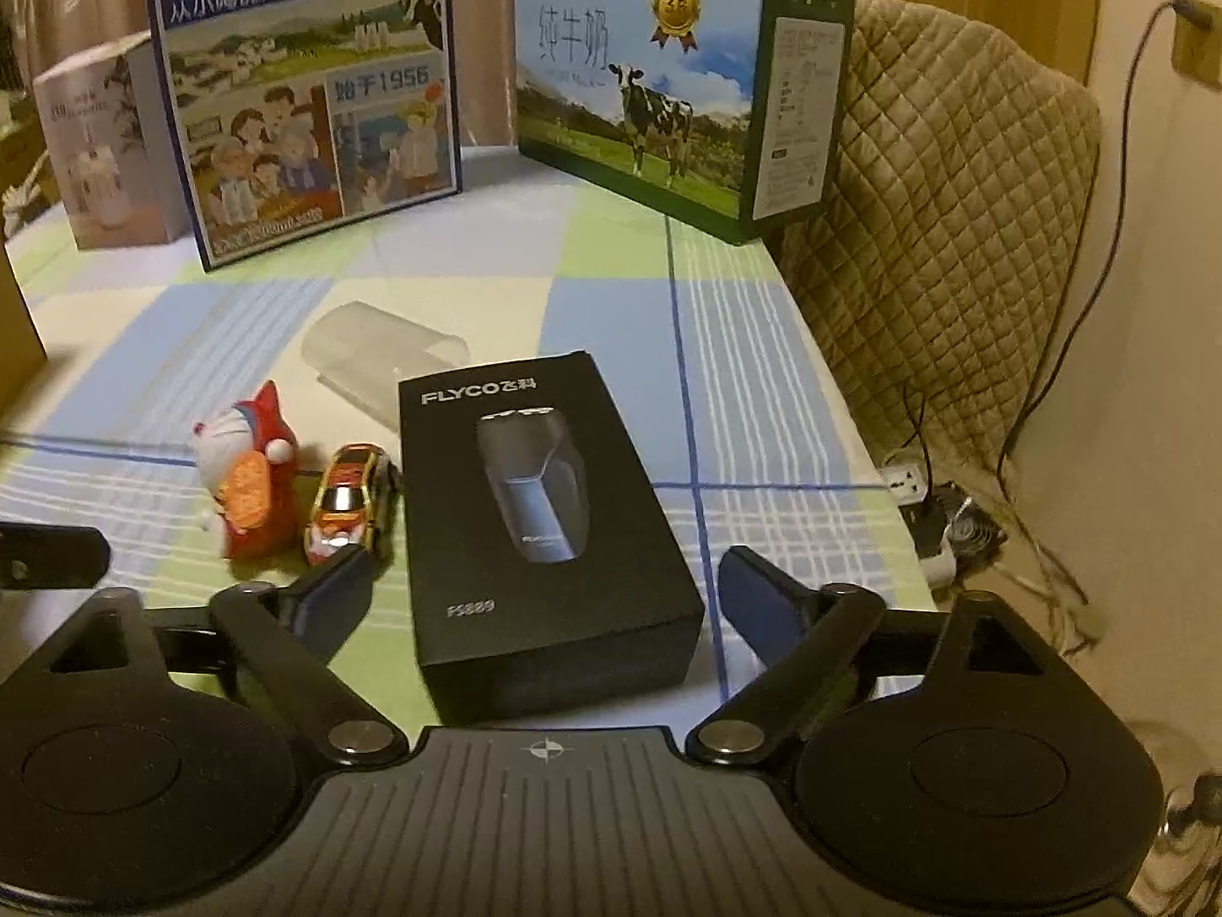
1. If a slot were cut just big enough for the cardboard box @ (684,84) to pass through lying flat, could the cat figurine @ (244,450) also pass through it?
Yes.
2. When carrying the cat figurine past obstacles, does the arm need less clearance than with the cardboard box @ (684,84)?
Yes.
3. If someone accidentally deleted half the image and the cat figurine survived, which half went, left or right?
Right.
